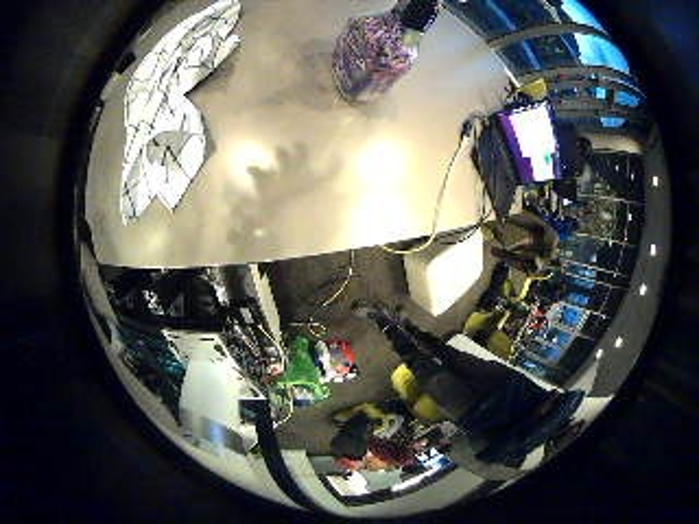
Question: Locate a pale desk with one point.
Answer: (328, 162)

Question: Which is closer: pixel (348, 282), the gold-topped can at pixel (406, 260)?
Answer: There isn't a gold-topped can in this view.

